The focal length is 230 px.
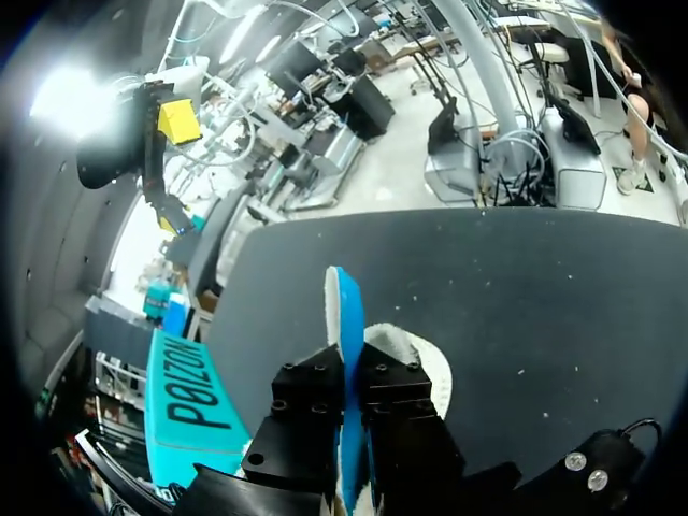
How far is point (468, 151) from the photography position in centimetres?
75.1

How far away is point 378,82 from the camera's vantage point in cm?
273.6

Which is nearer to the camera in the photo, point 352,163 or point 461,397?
point 461,397

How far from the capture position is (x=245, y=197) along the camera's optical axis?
1.105 metres

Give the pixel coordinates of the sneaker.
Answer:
(419, 360)

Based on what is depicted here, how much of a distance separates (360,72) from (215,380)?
13.865 feet

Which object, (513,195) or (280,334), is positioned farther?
(513,195)

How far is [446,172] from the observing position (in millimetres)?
809

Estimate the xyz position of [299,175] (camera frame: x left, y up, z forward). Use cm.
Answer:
(50.5, 87.3, 208.0)

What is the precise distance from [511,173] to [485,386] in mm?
964

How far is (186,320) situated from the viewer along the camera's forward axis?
101.1 centimetres

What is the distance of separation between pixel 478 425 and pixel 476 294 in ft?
0.333

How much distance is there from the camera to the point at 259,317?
1.177ft

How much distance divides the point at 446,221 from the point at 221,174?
4.294 metres

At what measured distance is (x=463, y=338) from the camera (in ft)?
0.492

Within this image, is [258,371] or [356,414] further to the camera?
[258,371]

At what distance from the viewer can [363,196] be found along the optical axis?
5.276ft

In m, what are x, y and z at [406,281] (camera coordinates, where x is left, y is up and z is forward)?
(-0.052, -0.015, 0.207)
